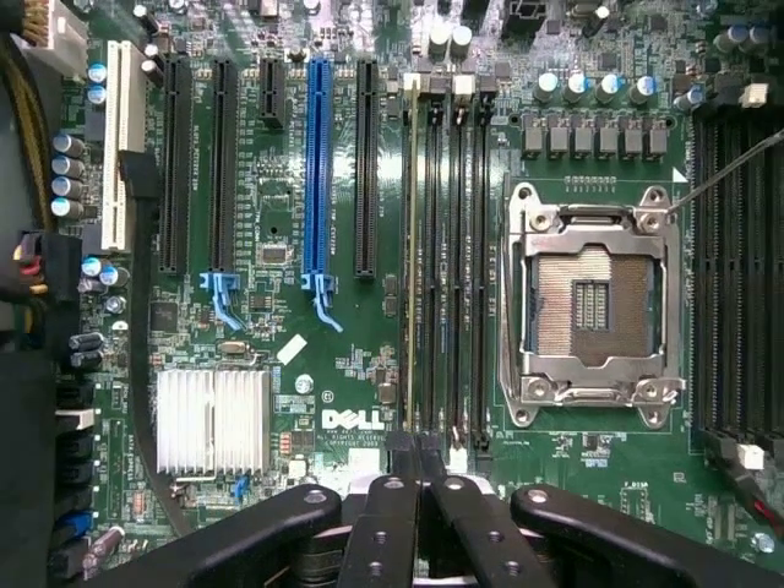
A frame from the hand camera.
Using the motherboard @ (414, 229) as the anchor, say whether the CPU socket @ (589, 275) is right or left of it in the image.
Right
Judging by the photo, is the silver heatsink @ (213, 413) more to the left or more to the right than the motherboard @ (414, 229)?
Left
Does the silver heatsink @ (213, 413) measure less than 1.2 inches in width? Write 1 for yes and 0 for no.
0
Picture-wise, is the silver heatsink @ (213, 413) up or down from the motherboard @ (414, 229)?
Down
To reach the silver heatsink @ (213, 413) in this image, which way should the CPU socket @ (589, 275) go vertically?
Down
